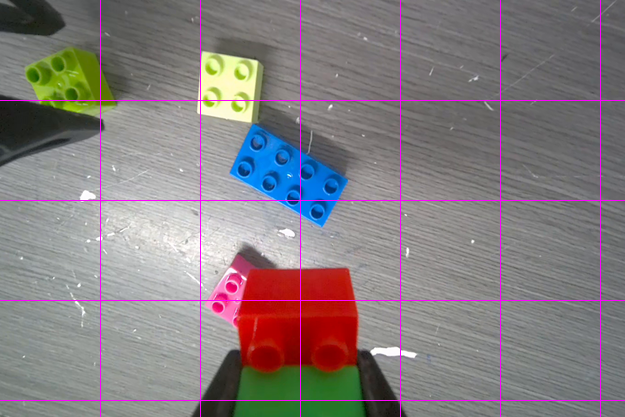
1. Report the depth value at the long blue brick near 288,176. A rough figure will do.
About 180 mm
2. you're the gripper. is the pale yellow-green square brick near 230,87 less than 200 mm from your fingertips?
Yes
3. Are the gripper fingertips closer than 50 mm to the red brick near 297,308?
Yes
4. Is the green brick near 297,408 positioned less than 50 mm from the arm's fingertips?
Yes
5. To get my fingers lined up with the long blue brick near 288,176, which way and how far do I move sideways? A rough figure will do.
Left by 13 mm
